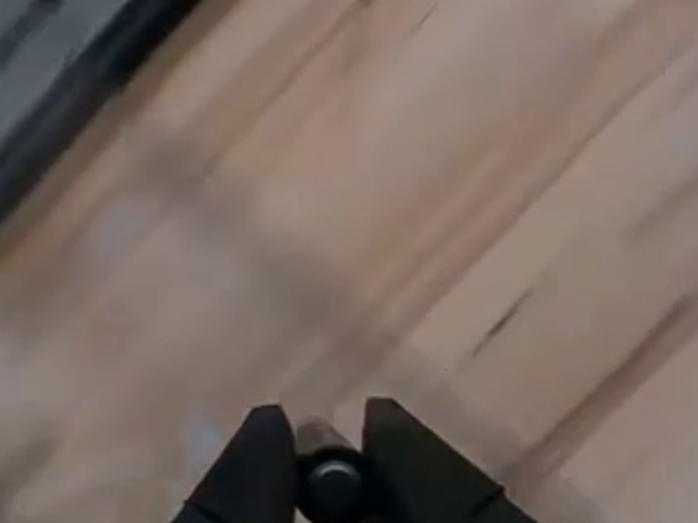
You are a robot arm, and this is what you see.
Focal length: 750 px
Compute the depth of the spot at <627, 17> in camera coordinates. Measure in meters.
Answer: 0.311 m
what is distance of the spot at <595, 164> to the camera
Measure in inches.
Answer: 11.6 in
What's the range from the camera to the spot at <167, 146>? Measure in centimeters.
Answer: 33.1 cm
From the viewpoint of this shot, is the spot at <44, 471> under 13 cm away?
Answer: Nope
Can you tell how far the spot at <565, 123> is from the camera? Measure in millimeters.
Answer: 301 mm
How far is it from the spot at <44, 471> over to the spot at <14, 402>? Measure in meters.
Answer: 0.035 m
